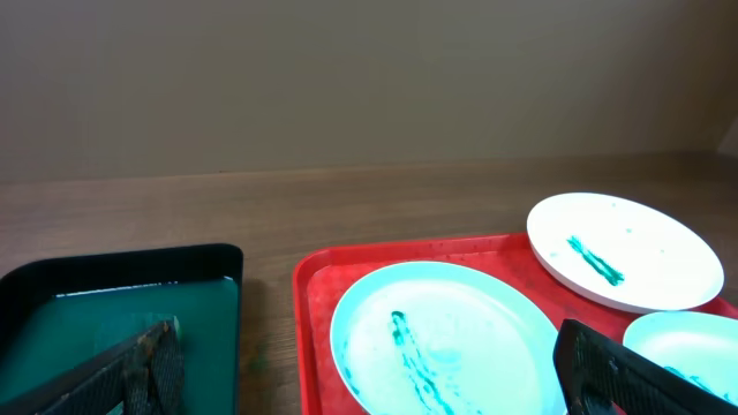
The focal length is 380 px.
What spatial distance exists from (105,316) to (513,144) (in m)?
0.67

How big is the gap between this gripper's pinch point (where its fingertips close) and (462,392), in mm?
214

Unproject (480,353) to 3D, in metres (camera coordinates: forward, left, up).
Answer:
(0.302, -0.089, -0.118)

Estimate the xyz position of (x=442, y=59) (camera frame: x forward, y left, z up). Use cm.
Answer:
(59.0, -11.4, 23.6)

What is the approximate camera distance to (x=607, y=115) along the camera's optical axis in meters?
0.74

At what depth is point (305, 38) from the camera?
52.0cm

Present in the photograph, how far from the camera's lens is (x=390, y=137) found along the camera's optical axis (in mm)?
630

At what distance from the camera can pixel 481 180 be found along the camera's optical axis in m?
0.61

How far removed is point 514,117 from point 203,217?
21.55 inches

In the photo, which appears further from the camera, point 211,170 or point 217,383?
point 211,170

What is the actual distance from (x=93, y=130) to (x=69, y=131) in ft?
0.09

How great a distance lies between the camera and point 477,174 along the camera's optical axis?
0.64 meters

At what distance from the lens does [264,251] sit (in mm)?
412

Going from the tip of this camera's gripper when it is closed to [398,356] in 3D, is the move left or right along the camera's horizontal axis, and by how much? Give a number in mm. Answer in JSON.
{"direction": "right", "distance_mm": 23}

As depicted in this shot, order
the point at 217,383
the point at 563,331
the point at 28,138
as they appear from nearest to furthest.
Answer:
the point at 563,331, the point at 217,383, the point at 28,138

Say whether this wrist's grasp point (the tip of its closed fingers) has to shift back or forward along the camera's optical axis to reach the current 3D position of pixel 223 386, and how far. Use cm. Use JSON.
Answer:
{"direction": "forward", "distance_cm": 17.1}

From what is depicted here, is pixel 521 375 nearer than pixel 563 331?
No

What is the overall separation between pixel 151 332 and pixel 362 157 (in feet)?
1.84

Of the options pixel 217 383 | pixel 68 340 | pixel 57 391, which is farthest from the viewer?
pixel 68 340

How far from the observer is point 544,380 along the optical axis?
279mm

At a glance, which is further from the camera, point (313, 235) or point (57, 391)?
point (313, 235)

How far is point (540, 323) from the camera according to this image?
31.5cm

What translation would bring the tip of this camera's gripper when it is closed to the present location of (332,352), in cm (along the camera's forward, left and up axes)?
(18.0, 2.7, -7.2)

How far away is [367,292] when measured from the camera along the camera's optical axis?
1.125ft

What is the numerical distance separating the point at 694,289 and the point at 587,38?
0.48 meters

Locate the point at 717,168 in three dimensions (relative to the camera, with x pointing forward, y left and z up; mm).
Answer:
(746, -700, 80)

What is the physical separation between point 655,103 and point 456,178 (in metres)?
0.49
